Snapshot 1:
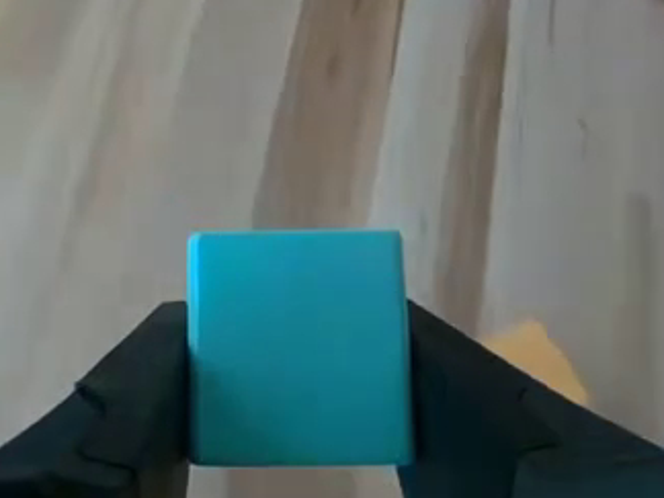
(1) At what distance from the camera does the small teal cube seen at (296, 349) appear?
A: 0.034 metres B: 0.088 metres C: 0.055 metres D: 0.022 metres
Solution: B: 0.088 metres
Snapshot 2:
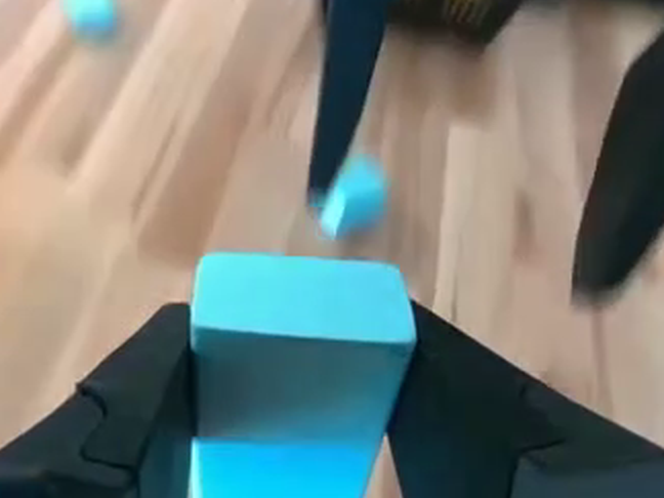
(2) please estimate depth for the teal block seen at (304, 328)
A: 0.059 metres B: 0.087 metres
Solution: B: 0.087 metres
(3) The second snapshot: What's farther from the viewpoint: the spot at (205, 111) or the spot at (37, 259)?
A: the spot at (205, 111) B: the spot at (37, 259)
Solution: A: the spot at (205, 111)
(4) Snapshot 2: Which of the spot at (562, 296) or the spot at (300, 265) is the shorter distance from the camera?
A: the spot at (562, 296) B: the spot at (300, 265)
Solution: B: the spot at (300, 265)
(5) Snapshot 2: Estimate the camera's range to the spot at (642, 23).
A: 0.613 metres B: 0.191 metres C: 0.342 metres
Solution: A: 0.613 metres
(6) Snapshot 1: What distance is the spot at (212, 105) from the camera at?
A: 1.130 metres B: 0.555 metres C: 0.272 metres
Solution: C: 0.272 metres
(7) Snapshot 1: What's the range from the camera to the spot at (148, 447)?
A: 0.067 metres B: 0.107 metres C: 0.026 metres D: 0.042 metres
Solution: A: 0.067 metres
